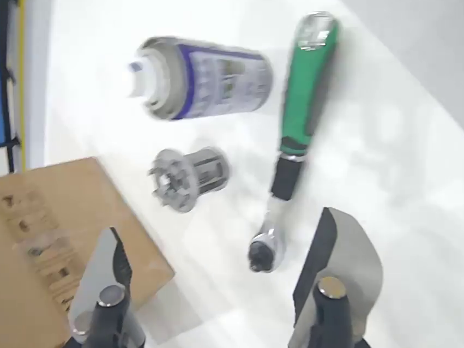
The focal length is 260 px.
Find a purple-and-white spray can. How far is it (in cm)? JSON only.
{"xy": [208, 82], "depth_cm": 15.3}
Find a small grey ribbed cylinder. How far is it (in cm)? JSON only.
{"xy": [189, 186], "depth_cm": 22.6}
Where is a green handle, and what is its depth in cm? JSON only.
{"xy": [303, 82], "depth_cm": 17.0}
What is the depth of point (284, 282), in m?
0.275
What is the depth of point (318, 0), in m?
0.166
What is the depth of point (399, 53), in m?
0.152
